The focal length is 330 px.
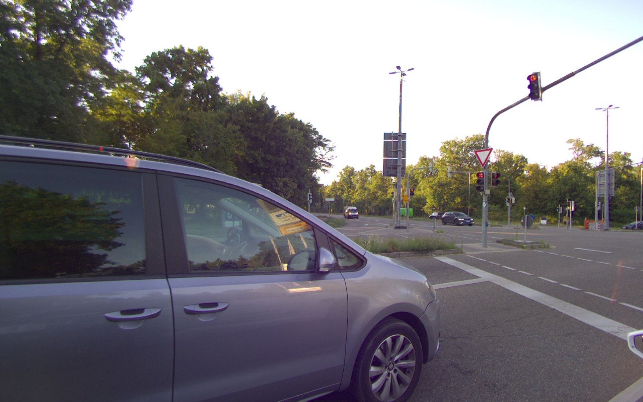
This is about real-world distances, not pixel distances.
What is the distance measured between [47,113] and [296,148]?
2514 cm

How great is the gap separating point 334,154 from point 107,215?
67.8 metres

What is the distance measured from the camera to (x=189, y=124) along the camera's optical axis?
2911 centimetres

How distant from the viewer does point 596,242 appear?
50.5ft

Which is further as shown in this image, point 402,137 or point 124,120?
point 124,120

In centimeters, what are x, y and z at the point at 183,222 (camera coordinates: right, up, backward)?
(-78, -11, -185)

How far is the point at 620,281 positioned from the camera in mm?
6965

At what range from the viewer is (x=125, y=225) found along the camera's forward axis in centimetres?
154

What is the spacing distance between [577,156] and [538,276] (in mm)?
92135

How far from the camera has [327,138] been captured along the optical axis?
66956 millimetres

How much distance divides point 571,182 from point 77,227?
2790 inches

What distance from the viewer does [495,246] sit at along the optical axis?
512 inches

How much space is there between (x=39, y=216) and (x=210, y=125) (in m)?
26.3

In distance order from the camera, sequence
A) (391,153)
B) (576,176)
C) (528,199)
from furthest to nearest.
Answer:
(576,176) → (528,199) → (391,153)

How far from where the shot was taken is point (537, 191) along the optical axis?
61.5 m

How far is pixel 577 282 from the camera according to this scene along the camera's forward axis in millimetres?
6796

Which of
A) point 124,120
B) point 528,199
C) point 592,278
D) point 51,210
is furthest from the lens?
point 528,199

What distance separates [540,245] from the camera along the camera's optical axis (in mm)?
14193

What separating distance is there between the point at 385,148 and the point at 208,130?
1625 cm

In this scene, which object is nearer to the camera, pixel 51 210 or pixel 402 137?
pixel 51 210

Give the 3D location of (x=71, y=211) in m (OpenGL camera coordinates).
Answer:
(-1.20, -0.04, -1.57)

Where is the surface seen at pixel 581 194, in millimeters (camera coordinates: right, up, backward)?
(44286, 1511, -56724)

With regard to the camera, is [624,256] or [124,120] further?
[124,120]
